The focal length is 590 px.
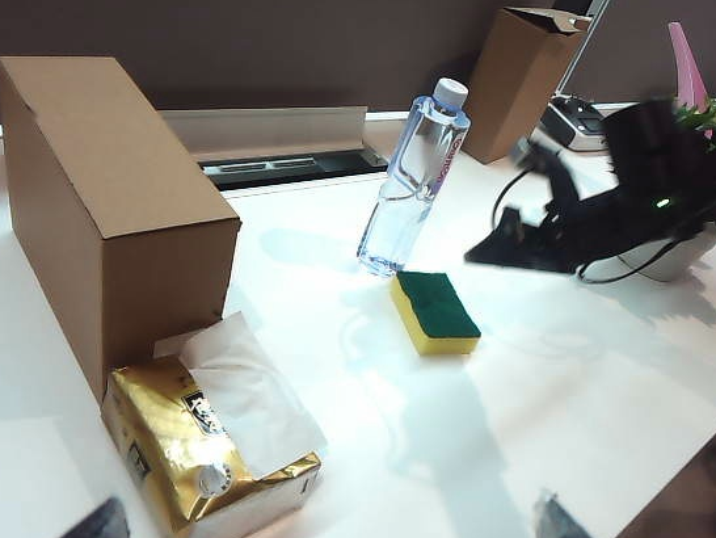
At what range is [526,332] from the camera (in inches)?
27.74

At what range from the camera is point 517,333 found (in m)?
0.697

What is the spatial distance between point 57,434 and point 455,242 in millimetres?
535

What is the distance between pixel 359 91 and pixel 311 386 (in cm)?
56.1

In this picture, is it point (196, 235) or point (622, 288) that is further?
point (622, 288)

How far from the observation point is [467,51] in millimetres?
1026

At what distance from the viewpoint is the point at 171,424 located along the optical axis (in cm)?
40.9

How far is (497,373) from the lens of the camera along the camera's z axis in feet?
2.080

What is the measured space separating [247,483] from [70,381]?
0.188 m

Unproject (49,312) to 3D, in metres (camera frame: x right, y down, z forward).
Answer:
(-0.266, 0.038, 0.531)

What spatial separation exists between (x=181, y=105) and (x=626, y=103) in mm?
1192

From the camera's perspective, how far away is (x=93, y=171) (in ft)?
1.343

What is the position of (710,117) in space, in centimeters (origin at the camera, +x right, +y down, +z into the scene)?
(48.9, -21.1, 81.3)

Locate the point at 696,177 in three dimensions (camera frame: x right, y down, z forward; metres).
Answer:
(0.264, -0.071, 0.455)

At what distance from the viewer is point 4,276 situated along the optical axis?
0.548 metres

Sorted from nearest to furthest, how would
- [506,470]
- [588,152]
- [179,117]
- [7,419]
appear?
1. [7,419]
2. [506,470]
3. [179,117]
4. [588,152]

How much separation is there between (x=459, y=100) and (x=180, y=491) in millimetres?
425

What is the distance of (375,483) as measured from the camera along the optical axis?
1.598 feet

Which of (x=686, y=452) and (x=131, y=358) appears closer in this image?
(x=131, y=358)

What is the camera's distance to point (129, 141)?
1.465ft

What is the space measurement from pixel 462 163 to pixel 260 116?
0.368 meters

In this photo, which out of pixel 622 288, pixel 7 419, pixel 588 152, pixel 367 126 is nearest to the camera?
pixel 7 419
